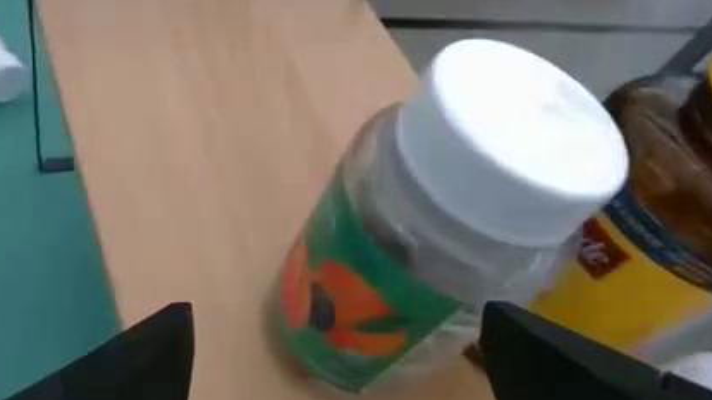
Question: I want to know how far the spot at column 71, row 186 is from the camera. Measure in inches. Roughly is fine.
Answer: Approximately 14 inches

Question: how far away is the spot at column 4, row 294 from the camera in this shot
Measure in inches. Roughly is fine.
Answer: Approximately 12 inches

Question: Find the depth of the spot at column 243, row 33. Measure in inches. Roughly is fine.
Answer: Approximately 12 inches

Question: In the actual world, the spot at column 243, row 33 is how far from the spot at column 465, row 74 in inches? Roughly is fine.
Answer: Approximately 8 inches

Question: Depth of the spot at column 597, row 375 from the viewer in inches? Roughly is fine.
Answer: Approximately 3 inches

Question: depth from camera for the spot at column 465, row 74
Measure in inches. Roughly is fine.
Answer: Approximately 5 inches

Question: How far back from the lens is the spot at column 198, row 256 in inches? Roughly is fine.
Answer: Approximately 8 inches

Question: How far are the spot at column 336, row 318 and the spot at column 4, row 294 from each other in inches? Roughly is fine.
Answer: Approximately 10 inches

